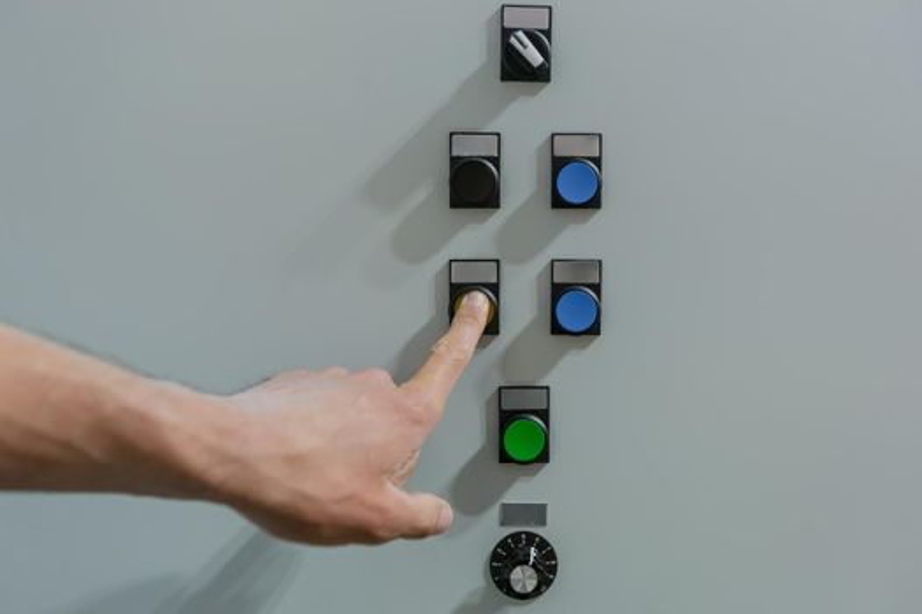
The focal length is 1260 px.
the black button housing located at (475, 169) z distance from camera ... 29.2 inches
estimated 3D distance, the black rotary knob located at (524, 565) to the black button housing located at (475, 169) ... 9.5 inches
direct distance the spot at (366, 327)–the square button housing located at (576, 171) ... 6.1 inches
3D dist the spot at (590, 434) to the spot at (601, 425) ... 0.3 inches
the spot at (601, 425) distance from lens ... 30.2 inches
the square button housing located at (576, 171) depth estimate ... 29.4 inches
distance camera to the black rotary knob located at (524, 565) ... 30.0 inches
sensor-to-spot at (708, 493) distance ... 30.4 inches
